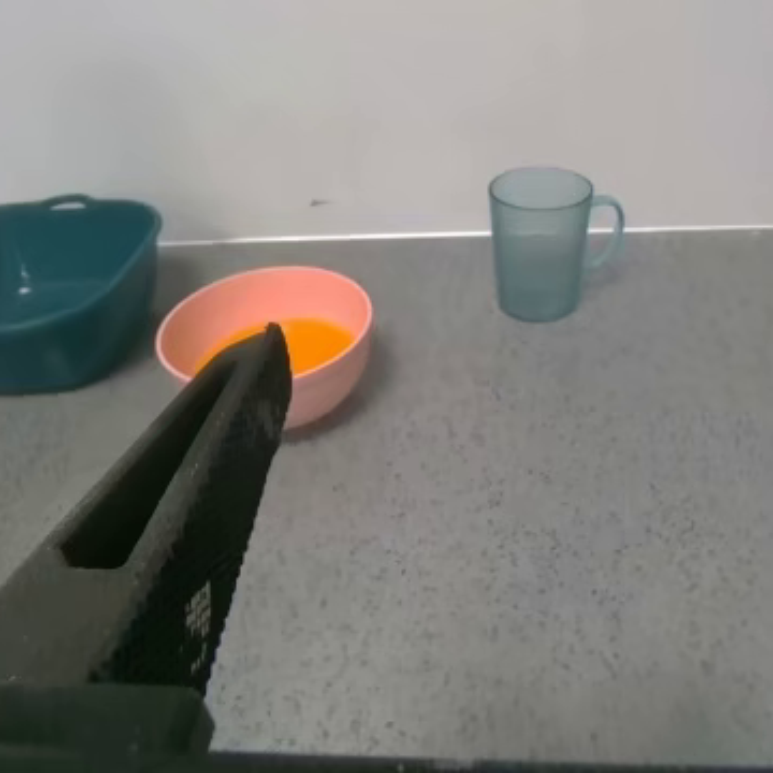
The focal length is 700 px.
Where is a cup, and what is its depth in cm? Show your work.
Location: (527, 243)
Endpoints: (557, 170), (557, 318)
Span in the image = 318 - 170 = 148 px
Real span ≈ 12.4 cm
Distance from the camera = focal length * real span / span in the image = 700 * 12.4 / 148 = 58.6 cm
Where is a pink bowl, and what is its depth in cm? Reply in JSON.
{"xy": [260, 297], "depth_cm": 54.4}
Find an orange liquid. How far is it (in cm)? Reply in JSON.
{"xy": [318, 340], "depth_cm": 54.2}
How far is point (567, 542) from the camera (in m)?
0.422
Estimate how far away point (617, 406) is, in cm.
51.7
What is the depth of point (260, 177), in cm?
69.8
